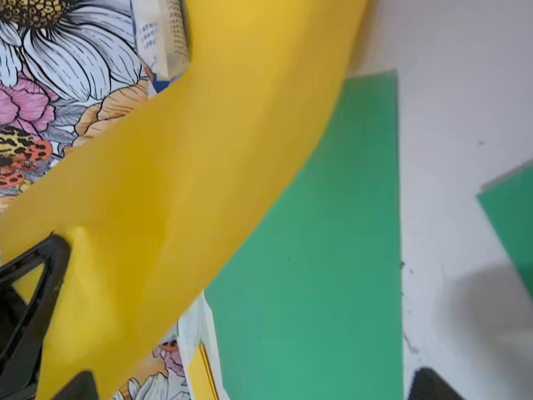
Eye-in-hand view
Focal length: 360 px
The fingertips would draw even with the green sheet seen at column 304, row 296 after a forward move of 9 cm.
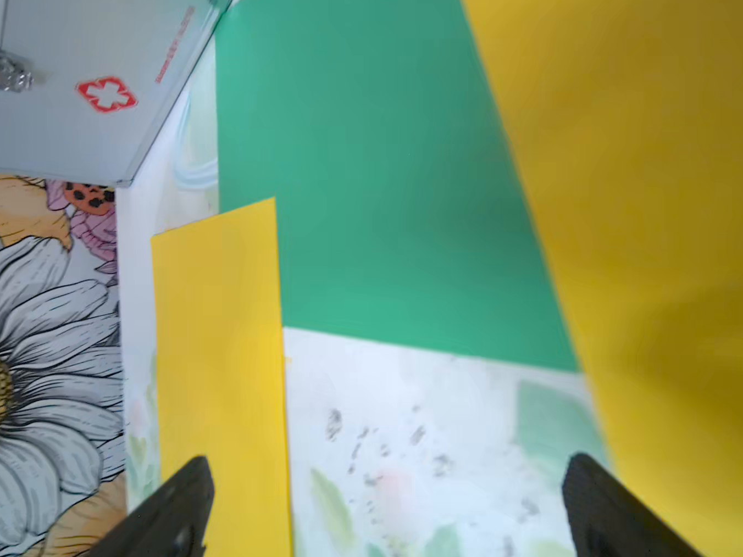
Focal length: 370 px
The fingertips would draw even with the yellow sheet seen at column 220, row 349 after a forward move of 16 cm.
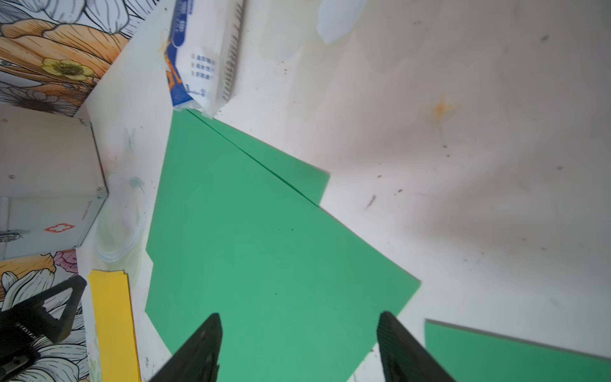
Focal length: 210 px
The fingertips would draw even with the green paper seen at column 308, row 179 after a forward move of 10 cm.
